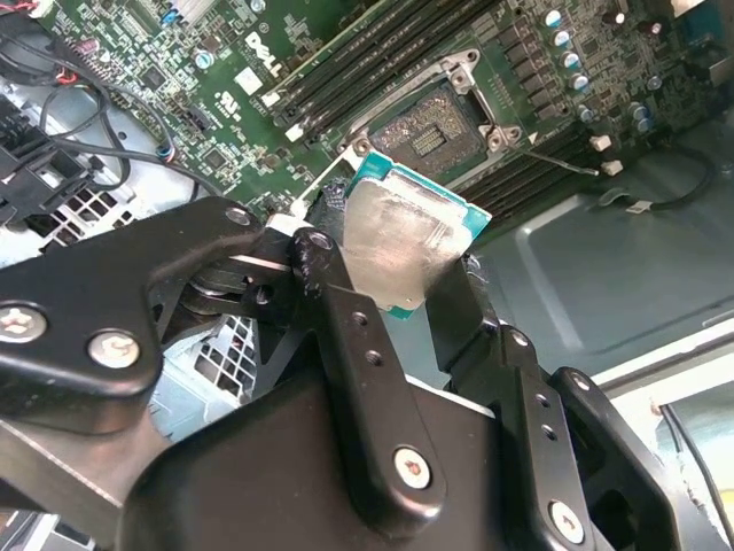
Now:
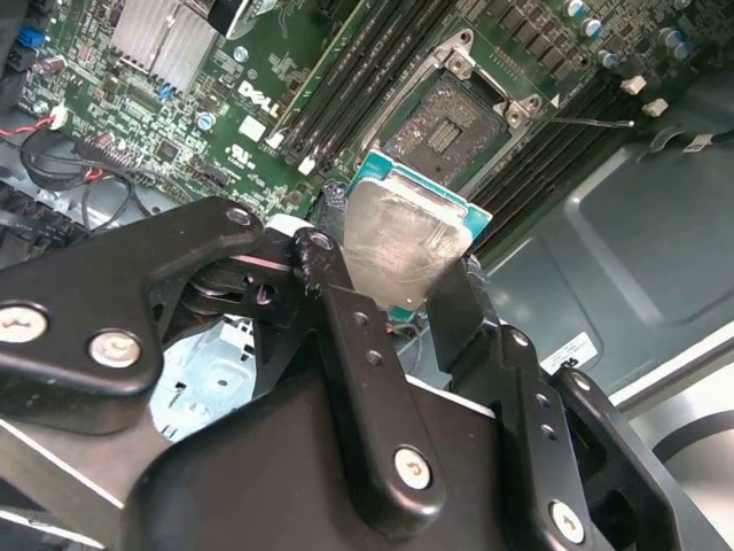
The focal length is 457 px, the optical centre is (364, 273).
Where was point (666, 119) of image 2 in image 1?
[617, 181]
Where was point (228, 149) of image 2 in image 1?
[218, 95]
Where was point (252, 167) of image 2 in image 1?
[238, 119]
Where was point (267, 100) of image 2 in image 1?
[272, 58]
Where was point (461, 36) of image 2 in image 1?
[468, 54]
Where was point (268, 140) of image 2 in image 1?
[264, 97]
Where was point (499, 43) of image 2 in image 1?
[499, 71]
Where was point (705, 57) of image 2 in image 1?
[659, 137]
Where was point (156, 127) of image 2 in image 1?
[148, 50]
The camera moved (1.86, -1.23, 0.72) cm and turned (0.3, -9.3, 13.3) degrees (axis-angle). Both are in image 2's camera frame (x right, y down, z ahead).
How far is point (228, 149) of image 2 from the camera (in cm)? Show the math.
Match in image 1: (218, 95)
Lens distortion: small
Corrected for the turn = (218, 95) rotated by (-0.3, 9.3, -13.3) degrees = (261, 134)
Disparity in x = 261 − 228 = 33 px
Pixels from centre = 261 − 364 = -103 px
Depth = (focal length × move right − pixels from centre × move ahead) / disparity = (457 × 1.86 − (-103) × 0.72) / 33 = (850.02 − (-74.16)) / 33 = 924.18 / 33 = 28.0 cm
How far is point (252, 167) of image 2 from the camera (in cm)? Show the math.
Match in image 1: (238, 119)
Lens distortion: small
Corrected for the turn = (238, 119) rotated by (-0.3, 9.3, -13.3) degrees = (284, 151)
Disparity in x = 284 − 252 = 32 px
Pixels from centre = 284 − 364 = -80 px
Depth = (focal length × move right − pixels from centre × move ahead) / disparity = (457 × 1.86 − (-80) × 0.72) / 32 = (850.02 − (-57.6)) / 32 = 907.62 / 32 = 28.4 cm
